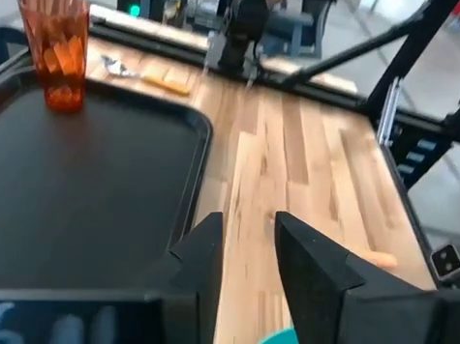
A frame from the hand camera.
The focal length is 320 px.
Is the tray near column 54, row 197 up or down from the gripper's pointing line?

down

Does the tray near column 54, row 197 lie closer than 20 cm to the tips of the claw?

no

